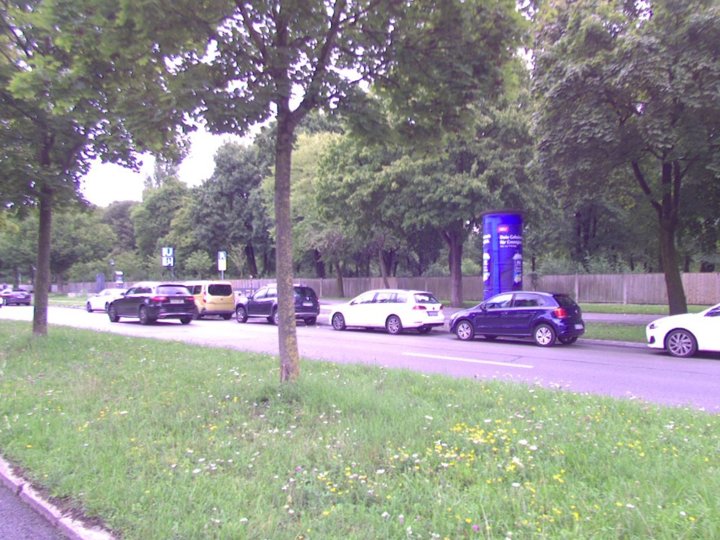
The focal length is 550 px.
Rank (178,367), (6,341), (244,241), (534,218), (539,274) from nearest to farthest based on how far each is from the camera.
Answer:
(178,367) < (6,341) < (534,218) < (539,274) < (244,241)

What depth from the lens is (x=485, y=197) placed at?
22182 millimetres

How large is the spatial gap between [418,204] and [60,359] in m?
16.1

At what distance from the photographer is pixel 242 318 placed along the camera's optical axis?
78.7ft

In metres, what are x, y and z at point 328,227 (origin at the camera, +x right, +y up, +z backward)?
(-2.30, 3.20, -42.54)

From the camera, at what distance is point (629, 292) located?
32.2 metres

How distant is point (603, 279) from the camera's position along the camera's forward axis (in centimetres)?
3337

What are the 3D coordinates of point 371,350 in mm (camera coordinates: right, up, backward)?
(292, -1848, -13035)

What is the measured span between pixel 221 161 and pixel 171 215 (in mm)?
19758

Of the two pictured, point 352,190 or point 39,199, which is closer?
point 39,199

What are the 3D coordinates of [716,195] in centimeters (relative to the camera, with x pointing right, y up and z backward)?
(1308, 265, -1911)

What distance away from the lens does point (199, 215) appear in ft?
215

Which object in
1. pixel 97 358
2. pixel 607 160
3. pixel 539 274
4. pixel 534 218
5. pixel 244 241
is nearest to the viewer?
pixel 97 358

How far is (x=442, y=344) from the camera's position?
14826 millimetres

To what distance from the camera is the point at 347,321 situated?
19285 mm

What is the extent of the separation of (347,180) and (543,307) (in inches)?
485

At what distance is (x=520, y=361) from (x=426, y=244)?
21499mm

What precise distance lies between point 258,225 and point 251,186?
743 cm

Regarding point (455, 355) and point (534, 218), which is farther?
point (534, 218)

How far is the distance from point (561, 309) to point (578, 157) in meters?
3.76

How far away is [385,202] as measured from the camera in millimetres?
24403

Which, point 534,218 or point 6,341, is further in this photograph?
point 534,218

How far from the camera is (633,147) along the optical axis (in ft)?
45.3
